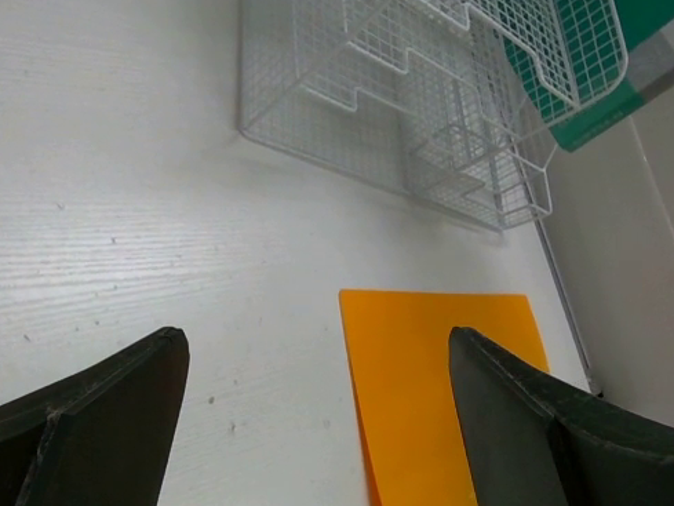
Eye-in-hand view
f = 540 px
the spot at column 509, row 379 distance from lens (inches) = 4
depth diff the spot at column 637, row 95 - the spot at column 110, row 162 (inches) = 3
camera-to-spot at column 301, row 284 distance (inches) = 19
